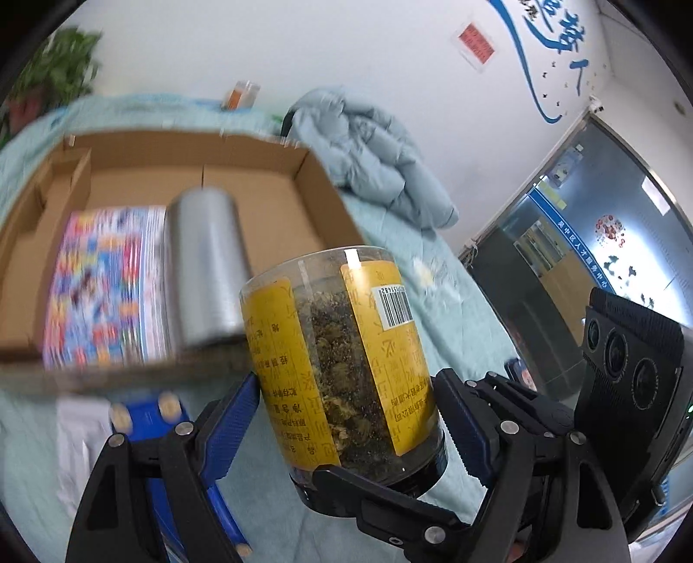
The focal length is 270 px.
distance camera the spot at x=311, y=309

roughly 11.7 cm

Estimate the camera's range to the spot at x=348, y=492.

roughly 7.4 cm

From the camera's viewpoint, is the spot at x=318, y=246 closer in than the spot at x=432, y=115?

yes

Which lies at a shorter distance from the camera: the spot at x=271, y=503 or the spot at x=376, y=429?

the spot at x=376, y=429

